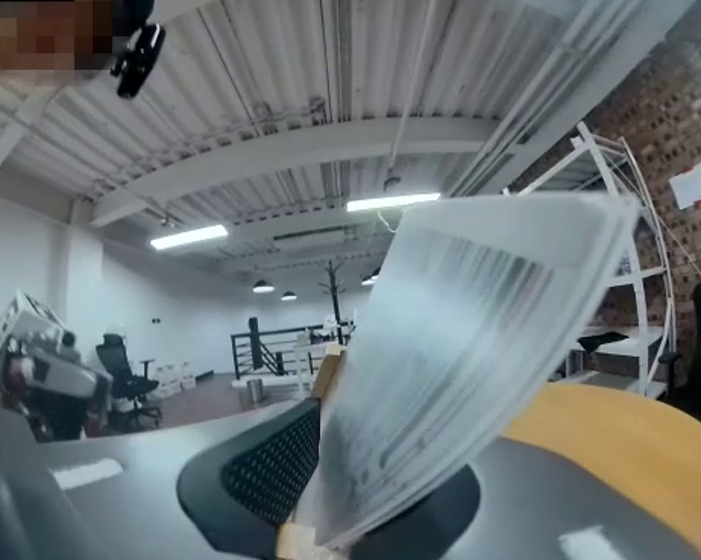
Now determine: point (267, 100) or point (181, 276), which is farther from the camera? point (181, 276)
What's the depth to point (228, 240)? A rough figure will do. 3.9 m
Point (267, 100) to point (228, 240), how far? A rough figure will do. 2.8 m
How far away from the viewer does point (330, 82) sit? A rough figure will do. 1.7 m
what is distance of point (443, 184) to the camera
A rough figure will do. 3.7 m
